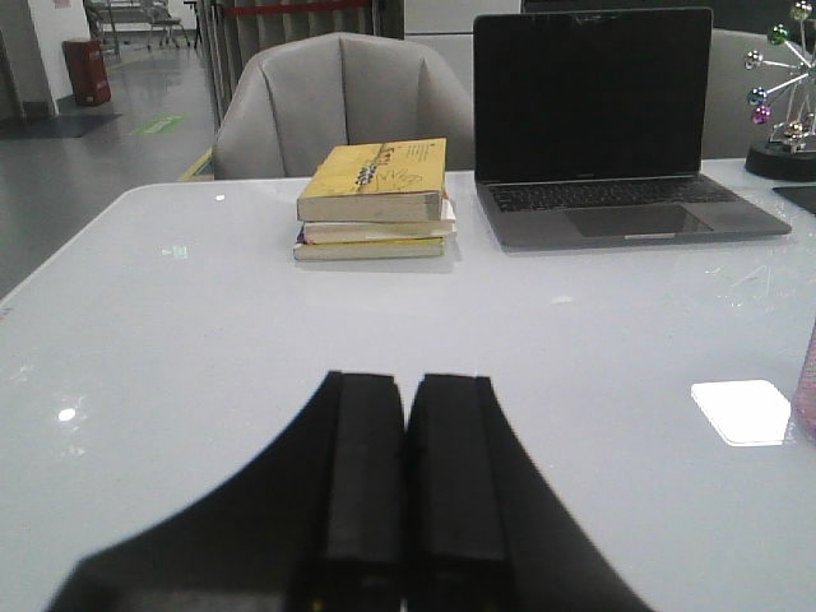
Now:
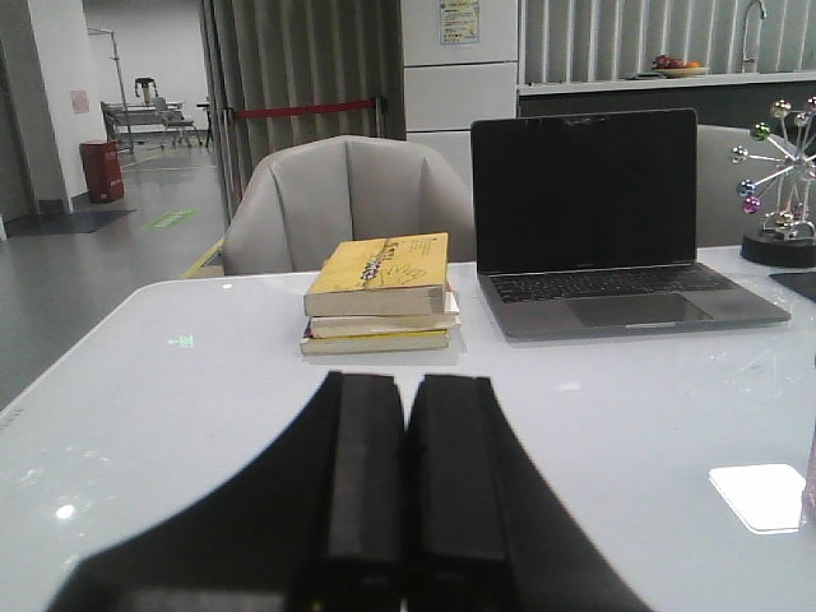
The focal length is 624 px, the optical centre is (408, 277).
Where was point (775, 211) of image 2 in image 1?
[785, 121]
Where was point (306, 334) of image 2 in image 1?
[299, 240]
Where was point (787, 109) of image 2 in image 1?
[807, 11]
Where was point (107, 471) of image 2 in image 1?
[100, 369]
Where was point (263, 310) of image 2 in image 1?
[255, 215]
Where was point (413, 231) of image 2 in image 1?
[410, 136]
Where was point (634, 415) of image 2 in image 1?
[628, 323]
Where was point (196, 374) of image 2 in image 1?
[188, 277]
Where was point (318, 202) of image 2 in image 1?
[311, 105]
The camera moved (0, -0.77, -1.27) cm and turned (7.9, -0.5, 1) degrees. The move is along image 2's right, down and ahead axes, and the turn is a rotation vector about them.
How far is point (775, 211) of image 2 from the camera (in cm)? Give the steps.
Match in image 1: (785, 121)
Lens distortion: small
Corrected for the turn = (785, 121) rotated by (-7.9, 0.5, -1) degrees = (781, 203)
Disparity in y = 203 − 211 = -8 px, too small to triangulate
Depth ≈ 89.6 cm
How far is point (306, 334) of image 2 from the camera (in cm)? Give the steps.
Match in image 1: (299, 240)
Lens distortion: small
Corrected for the turn = (299, 240) rotated by (-7.9, 0.5, -1) degrees = (305, 328)
Disparity in y = 328 − 334 = -6 px, too small to triangulate
Depth ≈ 65.7 cm
